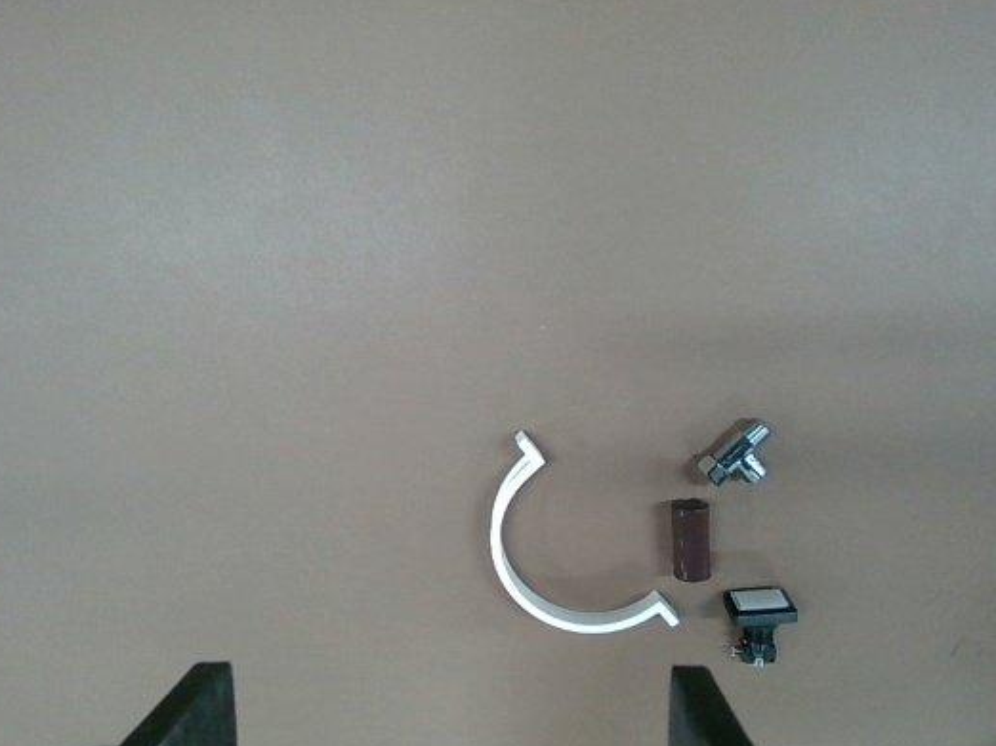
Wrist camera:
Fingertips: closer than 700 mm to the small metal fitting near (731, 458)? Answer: Yes.
